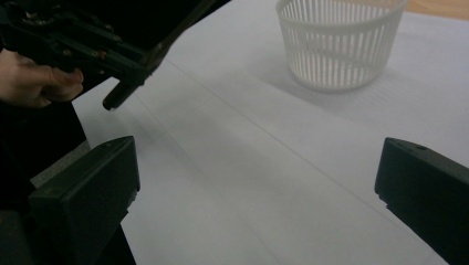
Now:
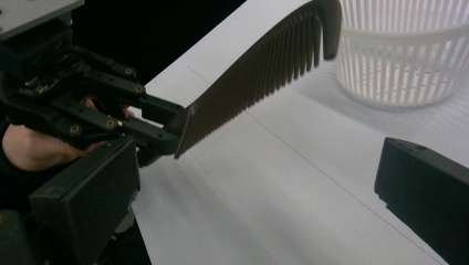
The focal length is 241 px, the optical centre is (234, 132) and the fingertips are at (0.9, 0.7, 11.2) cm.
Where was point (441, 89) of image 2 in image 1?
[363, 75]
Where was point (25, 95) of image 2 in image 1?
[28, 24]
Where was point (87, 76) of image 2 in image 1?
[75, 24]
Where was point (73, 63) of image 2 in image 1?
[65, 11]
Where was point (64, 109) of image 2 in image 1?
[58, 40]
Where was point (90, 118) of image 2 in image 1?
[78, 48]
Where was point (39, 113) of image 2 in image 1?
[40, 36]
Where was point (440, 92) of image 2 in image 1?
[362, 77]
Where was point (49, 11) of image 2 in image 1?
out of view
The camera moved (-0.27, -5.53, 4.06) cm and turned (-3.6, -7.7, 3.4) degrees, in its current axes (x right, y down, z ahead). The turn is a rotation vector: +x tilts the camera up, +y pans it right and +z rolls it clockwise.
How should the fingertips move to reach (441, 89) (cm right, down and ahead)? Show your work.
In image 1: (363, 75)
Lens distortion: small
With the camera's turn undone = (363, 75) rotated by (3.6, 7.7, -3.4) degrees = (407, 43)
Disparity in y = 43 − 89 = -46 px
Pixels from centre = 43 − 132 = -89 px
Depth = (focal length × move down − pixels from centre × move ahead) / disparity = (241 × (-5.53) − (-89) × 4.06) / (-46) = (-1332.73 − (-361.34)) / (-46) = -971.39 / (-46) = 21.1 cm
Right of the camera ≈ 18.4 cm
Down from the camera ≈ -3.7 cm
Offset = (right, down, depth) − fingertips = (18.4, -3.7, 21.1) − (0.9, 0.7, 11.2) = (17.5, -4.4, 9.9) cm
Would the fingertips close on that exact spot? no
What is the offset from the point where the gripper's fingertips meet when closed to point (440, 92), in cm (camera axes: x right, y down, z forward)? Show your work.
In image 1: (362, 77)
Lens distortion: small
With the camera's turn undone = (362, 77) rotated by (3.6, 7.7, -3.4) degrees = (405, 46)
Disparity in y = 46 − 92 = -46 px
Pixels from centre = 46 − 132 = -86 px
Depth = (focal length × move down − pixels from centre × move ahead) / disparity = (241 × (-5.53) − (-86) × 4.06) / (-46) = (-1332.73 − (-349.16)) / (-46) = -983.57 / (-46) = 21.4 cm
Right of the camera ≈ 18.6 cm
Down from the camera ≈ -3.6 cm
Offset = (right, down, depth) − fingertips = (18.6, -3.6, 21.4) − (0.9, 0.7, 11.2) = (17.7, -4.3, 10.2) cm
Would the fingertips close on that exact spot? no
